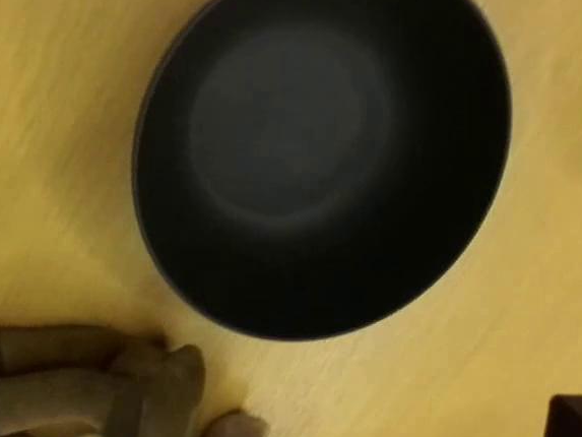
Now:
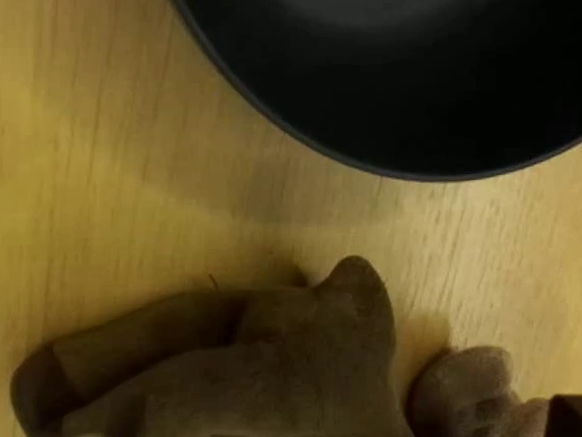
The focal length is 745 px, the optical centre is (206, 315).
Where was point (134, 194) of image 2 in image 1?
[81, 261]
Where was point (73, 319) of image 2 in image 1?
[16, 318]
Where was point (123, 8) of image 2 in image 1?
[114, 160]
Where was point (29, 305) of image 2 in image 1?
out of view
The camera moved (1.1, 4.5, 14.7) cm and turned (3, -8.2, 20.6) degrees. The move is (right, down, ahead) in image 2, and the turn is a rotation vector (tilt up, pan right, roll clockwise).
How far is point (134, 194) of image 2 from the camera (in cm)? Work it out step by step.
In image 1: (81, 261)
Lens distortion: small
Corrected for the turn = (81, 261) rotated by (-3, 8.2, -20.6) degrees = (183, 328)
Shift in y = 328 - 194 = 134 px
Pixels from centre = 328 - 315 = 13 px
Depth = (focal length · move down - pixels from centre · move ahead) / shift = (745 · 4.5 - 13 · 14.7) / 134 = (3352.5 - 191.1) / 134 = 3161.4 / 134 = 23.6 cm
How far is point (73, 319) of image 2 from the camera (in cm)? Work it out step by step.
In image 1: (16, 318)
Lens distortion: small
Corrected for the turn = (16, 318) rotated by (-3, 8.2, -20.6) degrees = (143, 402)
Shift in y = 402 - 319 = 83 px
Pixels from centre = 402 - 315 = 87 px
Depth = (focal length · move down - pixels from centre · move ahead) / shift = (745 · 4.5 - 87 · 14.7) / 83 = (3352.5 - 1278.9) / 83 = 2073.6 / 83 = 25.0 cm
